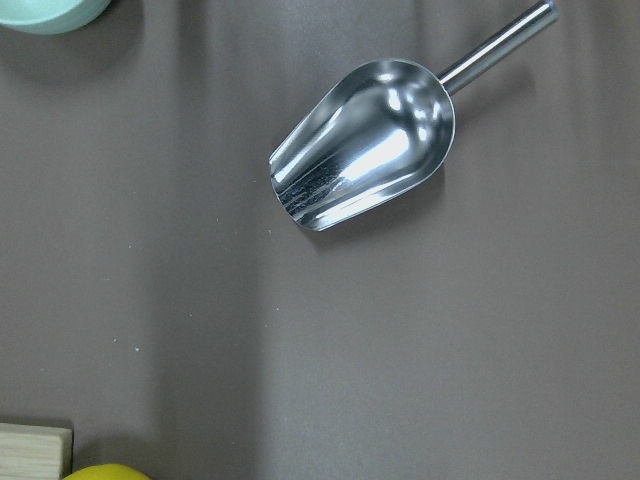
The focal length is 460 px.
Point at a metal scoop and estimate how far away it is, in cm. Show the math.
Location: (364, 142)
Opposite edges: (388, 59), (449, 150)
Size in the image = sqrt((449 - 388)^2 + (150 - 59)^2) = 110 px
Actual size: about 8.1 cm
Distance = focal length * actual size / size in the image = 460 * 8.1 / 110 = 33.9 cm
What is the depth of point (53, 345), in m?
0.375
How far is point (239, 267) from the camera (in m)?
0.374
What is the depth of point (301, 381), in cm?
36.8
